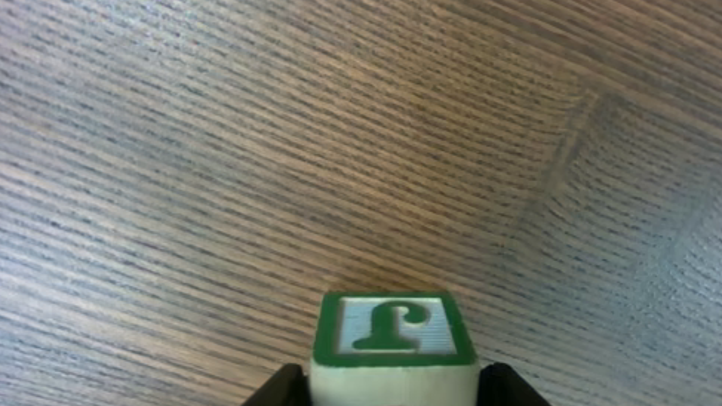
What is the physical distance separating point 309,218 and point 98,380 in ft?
0.212

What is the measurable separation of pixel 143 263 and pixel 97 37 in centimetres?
4.7

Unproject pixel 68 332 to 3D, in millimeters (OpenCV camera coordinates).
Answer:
(-66, 30, 114)

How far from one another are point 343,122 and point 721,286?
10.0 cm

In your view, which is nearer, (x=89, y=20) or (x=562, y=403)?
(x=89, y=20)

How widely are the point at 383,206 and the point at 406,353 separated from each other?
3.5 centimetres

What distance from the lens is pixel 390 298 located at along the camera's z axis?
9.8 cm

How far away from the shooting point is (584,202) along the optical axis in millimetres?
105

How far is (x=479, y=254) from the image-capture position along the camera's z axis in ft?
0.355

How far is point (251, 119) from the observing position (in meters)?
0.101

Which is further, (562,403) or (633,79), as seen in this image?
(562,403)

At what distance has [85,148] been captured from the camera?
0.103 metres

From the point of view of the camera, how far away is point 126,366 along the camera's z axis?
116 millimetres

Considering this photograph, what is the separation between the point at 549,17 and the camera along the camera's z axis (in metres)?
0.095

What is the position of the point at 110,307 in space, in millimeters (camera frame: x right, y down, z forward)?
(-56, 24, 112)

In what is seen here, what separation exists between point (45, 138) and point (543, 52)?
0.103 meters

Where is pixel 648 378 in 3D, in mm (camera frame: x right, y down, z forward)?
(75, 46, 117)

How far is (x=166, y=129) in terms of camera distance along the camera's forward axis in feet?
0.335

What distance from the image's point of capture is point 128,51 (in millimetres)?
98

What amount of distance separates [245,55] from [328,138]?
0.023 metres
